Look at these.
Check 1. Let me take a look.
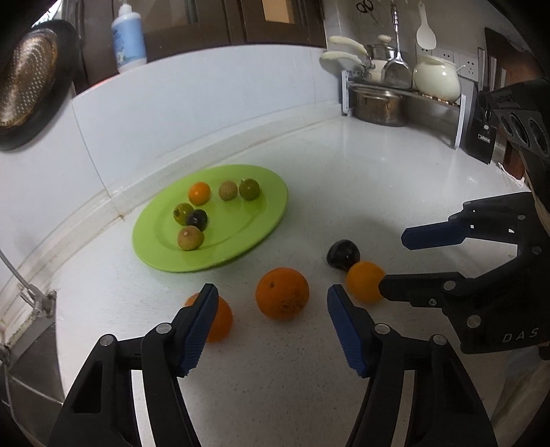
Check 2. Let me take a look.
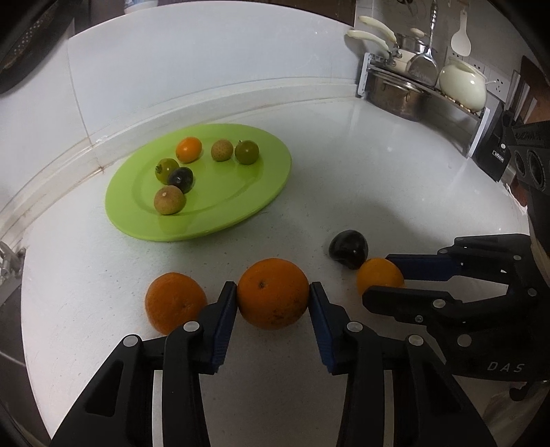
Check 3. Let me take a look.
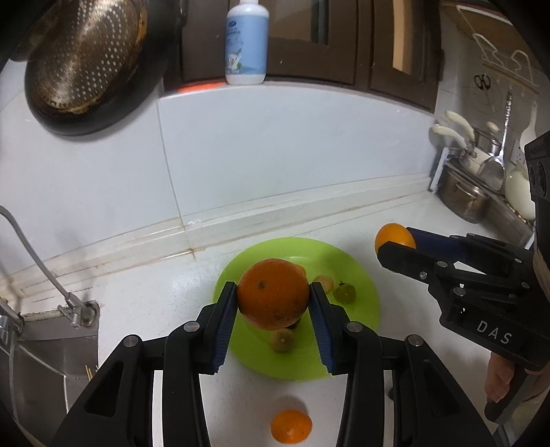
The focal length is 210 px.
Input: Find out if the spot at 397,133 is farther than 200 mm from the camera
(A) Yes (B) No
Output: (A) Yes
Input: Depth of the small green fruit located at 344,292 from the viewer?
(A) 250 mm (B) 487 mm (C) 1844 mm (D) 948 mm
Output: (A) 250 mm
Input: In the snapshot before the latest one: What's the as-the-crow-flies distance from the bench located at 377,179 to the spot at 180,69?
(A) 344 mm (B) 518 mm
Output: (A) 344 mm
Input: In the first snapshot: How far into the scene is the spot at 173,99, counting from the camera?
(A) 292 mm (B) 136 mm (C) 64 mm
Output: (A) 292 mm
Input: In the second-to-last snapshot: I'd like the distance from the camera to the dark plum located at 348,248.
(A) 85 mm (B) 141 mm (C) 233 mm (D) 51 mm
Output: (B) 141 mm
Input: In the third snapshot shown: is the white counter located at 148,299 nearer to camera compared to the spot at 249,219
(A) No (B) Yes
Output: (B) Yes
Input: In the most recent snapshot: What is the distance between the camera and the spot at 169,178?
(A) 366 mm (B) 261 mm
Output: (B) 261 mm
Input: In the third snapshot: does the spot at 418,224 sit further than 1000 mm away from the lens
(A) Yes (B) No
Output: (B) No
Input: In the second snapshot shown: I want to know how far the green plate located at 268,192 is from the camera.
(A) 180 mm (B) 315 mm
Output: (A) 180 mm
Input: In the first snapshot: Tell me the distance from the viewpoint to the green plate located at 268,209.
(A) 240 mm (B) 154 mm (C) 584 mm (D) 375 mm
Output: (A) 240 mm
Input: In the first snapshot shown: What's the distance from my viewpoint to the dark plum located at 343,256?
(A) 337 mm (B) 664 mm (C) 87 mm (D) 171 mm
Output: (D) 171 mm
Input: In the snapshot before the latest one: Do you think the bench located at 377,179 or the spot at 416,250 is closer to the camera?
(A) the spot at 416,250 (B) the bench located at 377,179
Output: (A) the spot at 416,250
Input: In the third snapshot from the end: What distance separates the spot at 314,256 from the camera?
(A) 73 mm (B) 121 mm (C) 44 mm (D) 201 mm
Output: (D) 201 mm
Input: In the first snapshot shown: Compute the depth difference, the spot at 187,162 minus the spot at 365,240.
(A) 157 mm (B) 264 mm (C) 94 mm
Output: (A) 157 mm
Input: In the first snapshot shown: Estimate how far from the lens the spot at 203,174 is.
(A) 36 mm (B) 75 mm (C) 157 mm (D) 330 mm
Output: (D) 330 mm
